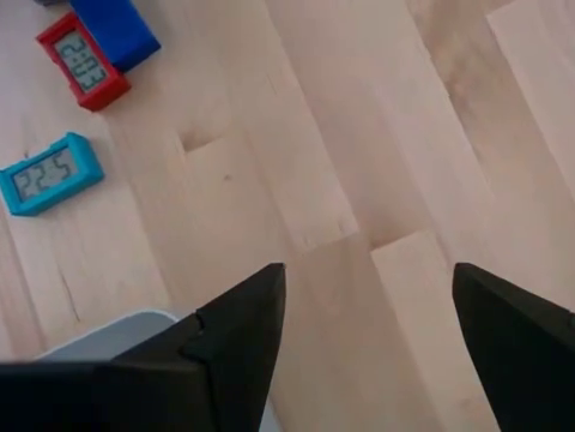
end effector lateral offset to the small blue digital clock located at <37, 181>: Left: 222 mm
gripper advance to level with the small blue digital clock located at <37, 181>: 165 mm
